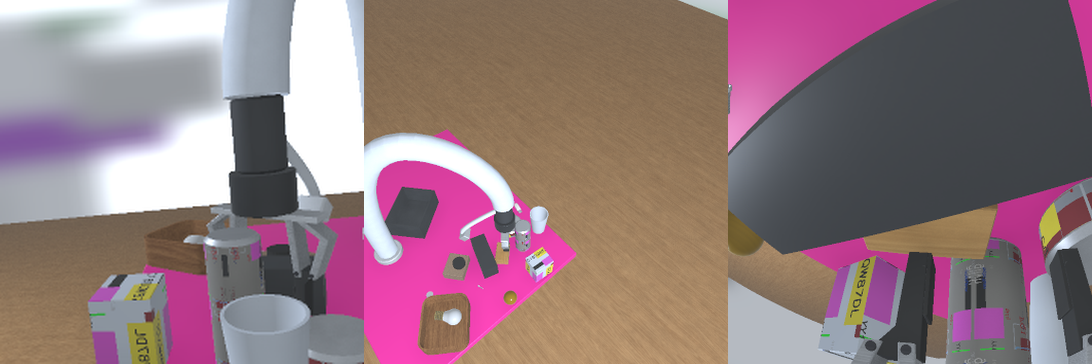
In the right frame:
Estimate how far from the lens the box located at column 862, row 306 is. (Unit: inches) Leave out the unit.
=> 7.3
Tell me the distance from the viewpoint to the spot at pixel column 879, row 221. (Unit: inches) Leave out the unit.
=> 3.2
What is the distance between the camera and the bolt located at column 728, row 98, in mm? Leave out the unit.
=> 125
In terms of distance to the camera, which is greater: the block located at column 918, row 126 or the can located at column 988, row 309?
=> can
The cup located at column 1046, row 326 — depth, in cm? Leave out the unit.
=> 16.9
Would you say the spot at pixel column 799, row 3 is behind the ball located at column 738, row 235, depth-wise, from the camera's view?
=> nope
